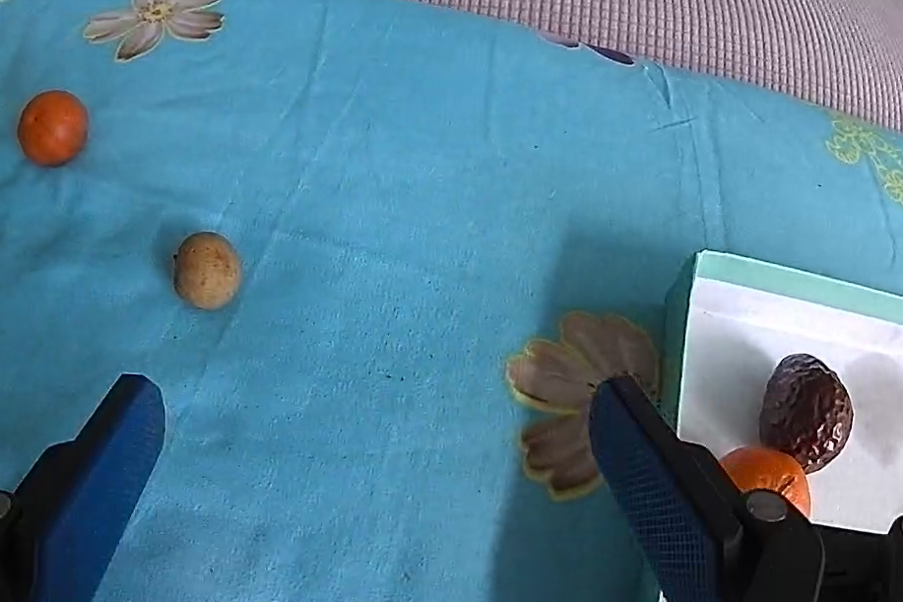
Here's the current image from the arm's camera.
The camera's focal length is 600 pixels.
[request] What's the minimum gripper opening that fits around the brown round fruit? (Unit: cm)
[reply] 2.4 centimetres
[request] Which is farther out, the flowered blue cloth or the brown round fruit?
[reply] the flowered blue cloth
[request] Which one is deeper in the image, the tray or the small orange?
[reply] the small orange
